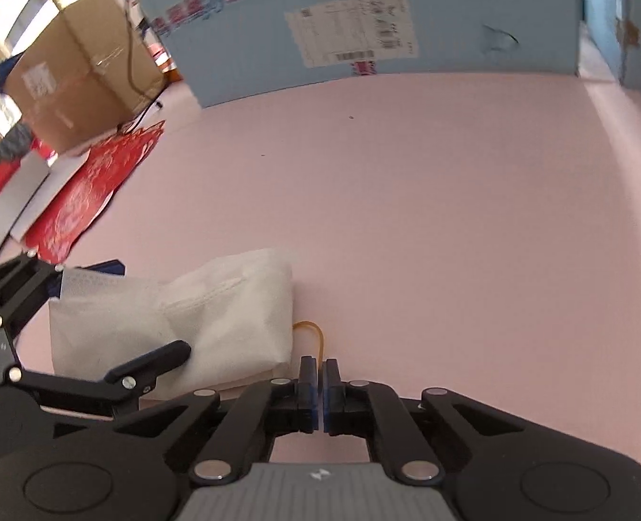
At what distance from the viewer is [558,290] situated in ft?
0.503

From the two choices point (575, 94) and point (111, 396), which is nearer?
point (111, 396)

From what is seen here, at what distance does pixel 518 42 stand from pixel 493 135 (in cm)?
12.8

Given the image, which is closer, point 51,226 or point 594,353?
point 594,353

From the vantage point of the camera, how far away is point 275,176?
28.6 cm

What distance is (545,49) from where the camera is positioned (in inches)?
9.55

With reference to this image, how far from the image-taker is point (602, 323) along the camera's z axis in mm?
134

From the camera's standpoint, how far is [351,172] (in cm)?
25.6

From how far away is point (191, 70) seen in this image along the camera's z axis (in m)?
0.396

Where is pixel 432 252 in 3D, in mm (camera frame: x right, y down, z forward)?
(63, -5, 194)

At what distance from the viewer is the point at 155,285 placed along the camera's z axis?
0.210 m

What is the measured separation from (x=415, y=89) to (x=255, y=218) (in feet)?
0.646

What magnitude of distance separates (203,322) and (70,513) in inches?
6.04

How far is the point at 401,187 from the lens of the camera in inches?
9.12

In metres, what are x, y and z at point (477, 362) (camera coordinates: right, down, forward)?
(0.073, 0.046, 0.148)

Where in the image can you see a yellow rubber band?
(321,345)

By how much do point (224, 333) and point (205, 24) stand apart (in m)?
0.364
